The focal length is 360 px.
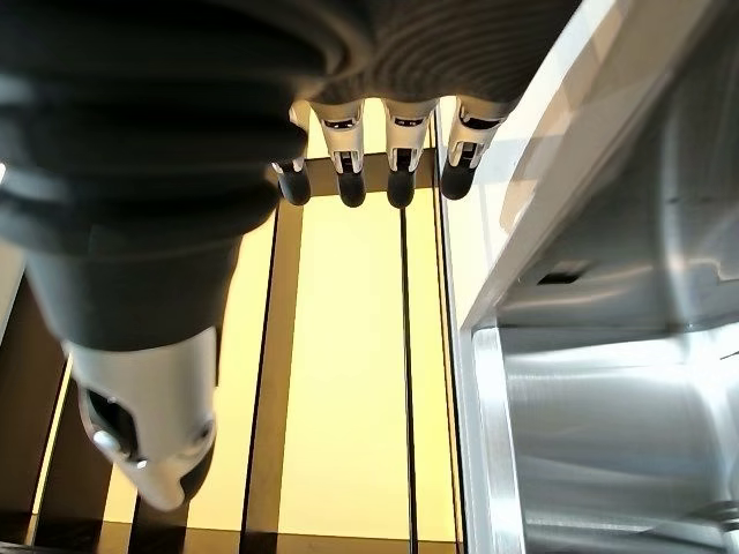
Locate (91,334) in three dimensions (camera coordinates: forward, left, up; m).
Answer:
(0.059, 0.042, -0.006)

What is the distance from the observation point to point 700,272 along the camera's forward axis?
0.256 m

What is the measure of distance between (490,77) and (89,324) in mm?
91

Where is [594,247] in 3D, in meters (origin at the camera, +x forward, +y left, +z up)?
(0.210, -0.138, 0.027)

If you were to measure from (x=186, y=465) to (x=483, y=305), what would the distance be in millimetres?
326

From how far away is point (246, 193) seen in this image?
0.064 m

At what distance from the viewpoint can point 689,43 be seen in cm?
9.1

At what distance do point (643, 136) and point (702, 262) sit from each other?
0.575 ft

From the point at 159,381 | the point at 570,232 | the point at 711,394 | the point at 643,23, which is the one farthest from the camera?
the point at 711,394

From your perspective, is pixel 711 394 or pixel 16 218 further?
pixel 711 394

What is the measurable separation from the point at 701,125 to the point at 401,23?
11.7cm

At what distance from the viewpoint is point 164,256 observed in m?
0.057

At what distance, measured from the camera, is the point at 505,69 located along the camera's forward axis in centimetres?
7.7

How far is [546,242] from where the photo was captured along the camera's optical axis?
20.3cm

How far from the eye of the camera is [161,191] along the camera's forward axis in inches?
2.14

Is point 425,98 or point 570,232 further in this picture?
point 570,232

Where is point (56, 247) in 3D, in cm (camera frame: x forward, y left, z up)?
(5.1, 4.1, 0.7)

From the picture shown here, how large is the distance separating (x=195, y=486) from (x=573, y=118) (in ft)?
0.535

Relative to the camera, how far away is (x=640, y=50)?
102 mm

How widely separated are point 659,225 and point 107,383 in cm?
23.8

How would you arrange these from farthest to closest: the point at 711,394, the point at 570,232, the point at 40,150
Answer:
1. the point at 711,394
2. the point at 570,232
3. the point at 40,150

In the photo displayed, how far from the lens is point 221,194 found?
0.060 m

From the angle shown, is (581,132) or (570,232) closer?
(581,132)
